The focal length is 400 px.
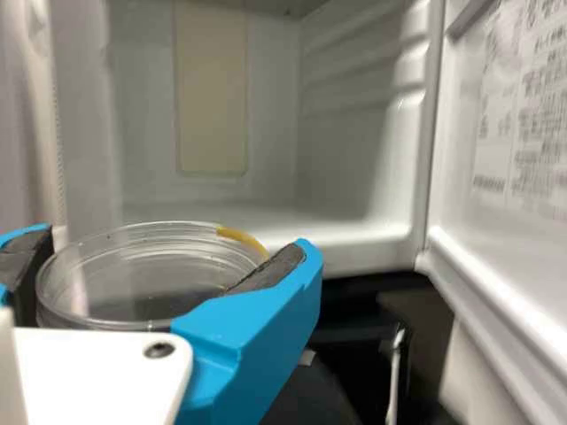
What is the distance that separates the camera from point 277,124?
0.60 m

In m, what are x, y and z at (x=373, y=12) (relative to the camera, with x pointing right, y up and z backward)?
(0.100, 0.221, -0.446)

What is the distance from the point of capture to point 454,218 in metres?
0.35

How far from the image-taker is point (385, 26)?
0.42 metres

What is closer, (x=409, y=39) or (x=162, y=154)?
(x=409, y=39)

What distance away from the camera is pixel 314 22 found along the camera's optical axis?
22.32 inches

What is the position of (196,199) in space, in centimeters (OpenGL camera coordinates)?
(-12.7, 1.8, -58.1)

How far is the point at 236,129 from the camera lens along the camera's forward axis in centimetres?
58.2

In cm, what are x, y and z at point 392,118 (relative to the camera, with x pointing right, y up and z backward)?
(11.3, 9.7, -41.5)

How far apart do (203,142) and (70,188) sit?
0.31m

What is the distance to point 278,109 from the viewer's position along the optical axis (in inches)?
23.44

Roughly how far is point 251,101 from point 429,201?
310 millimetres

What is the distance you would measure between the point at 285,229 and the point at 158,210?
226 mm

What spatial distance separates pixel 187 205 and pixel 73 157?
1.001 ft

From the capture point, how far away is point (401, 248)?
1.275 feet

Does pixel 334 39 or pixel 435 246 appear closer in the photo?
pixel 435 246

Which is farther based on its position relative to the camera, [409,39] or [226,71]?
[226,71]

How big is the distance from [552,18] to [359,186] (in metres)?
0.27

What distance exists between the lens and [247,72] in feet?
1.89

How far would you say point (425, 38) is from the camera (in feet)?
1.23

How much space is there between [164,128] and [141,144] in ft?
0.13
